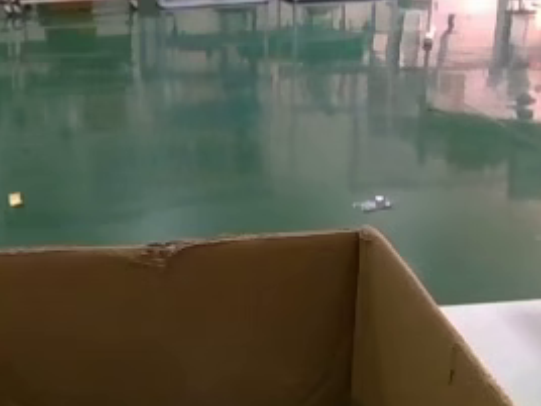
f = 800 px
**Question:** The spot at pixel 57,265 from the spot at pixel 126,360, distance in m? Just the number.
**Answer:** 0.067

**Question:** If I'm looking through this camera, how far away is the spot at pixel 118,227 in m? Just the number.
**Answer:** 2.624

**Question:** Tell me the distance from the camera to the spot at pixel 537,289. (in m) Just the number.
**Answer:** 2.367

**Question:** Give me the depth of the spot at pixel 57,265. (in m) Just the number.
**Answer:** 0.401

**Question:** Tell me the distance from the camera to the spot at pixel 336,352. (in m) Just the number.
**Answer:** 0.445

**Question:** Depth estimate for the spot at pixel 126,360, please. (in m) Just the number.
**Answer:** 0.427

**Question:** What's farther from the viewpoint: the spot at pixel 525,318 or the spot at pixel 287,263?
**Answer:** spot at pixel 525,318

